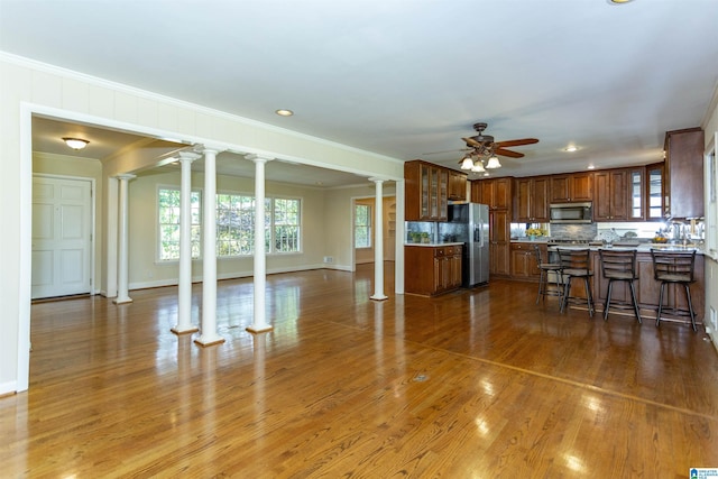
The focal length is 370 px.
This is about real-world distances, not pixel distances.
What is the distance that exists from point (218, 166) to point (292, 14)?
5850 mm

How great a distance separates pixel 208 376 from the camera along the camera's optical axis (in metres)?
3.15

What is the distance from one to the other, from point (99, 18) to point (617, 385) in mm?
4394

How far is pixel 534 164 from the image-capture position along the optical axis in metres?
7.07

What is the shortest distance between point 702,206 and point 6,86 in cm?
694

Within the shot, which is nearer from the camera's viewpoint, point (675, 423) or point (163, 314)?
point (675, 423)

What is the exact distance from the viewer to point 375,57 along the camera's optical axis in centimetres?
273

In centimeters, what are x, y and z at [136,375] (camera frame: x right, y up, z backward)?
(-189, -115, -316)

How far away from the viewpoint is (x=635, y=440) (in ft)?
7.07

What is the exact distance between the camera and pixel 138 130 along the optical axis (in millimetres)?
3387

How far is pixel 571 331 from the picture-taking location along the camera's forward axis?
439 centimetres

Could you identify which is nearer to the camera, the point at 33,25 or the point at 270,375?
the point at 33,25

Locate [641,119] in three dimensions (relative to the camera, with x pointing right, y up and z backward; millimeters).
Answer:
(3214, 1368, -4250)

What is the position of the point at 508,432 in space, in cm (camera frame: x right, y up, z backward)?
(91, -117, -226)

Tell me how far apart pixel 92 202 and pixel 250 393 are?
6004 mm

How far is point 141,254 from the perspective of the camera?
24.4 ft

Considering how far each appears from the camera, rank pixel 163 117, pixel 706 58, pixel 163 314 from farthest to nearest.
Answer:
pixel 163 314
pixel 163 117
pixel 706 58

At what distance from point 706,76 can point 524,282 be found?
5.76m

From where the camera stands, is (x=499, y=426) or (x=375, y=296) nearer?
(x=499, y=426)

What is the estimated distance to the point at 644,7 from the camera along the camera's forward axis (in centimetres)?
210

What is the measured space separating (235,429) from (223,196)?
286 inches

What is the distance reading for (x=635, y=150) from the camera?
19.5ft

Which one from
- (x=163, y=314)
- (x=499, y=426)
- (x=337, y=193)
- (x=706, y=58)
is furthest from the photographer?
(x=337, y=193)
